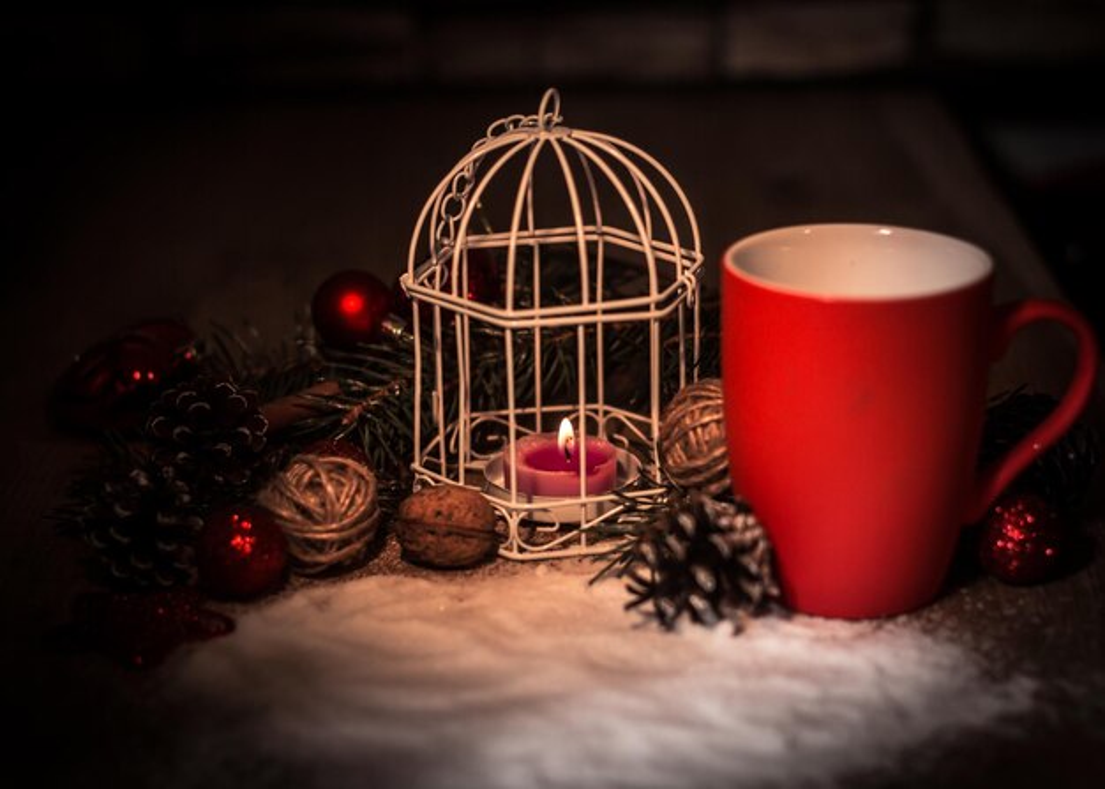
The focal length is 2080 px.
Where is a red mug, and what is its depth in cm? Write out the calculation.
Position in the image: (871, 405)
Opposite edges: (867, 616), (874, 225)
Span in the image = sqrt((874 - 867)**2 + (616 - 225)**2) = 391 px
Actual span ~ 11.1 cm
Depth = focal length * actual span / span in the image = 2080 * 11.1 / 391 = 59.0 cm
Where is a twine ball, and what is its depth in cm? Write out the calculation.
Position in the image: (323, 510)
Opposite edges: (313, 454), (332, 567)
Span in the image = sqrt((332 - 313)**2 + (567 - 454)**2) = 115 px
Actual span ~ 3.5 cm
Depth = focal length * actual span / span in the image = 2080 * 3.5 / 115 = 63.3 cm
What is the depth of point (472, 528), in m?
0.632
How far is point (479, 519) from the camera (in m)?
0.634
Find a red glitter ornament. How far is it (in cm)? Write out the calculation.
Position in the image: (142, 623)
Opposite edges: (55, 634), (233, 620)
Span in the image = sqrt((233 - 55)**2 + (634 - 620)**2) = 179 px
Actual span ~ 5.2 cm
Depth = focal length * actual span / span in the image = 2080 * 5.2 / 179 = 60.4 cm
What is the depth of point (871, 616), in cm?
60.8
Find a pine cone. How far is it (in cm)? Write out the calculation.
Position in the image: (703, 563)
Opposite edges: (629, 562), (772, 567)
Span in the image = sqrt((772 - 629)**2 + (567 - 562)**2) = 143 px
Actual span ~ 4.1 cm
Depth = focal length * actual span / span in the image = 2080 * 4.1 / 143 = 59.6 cm
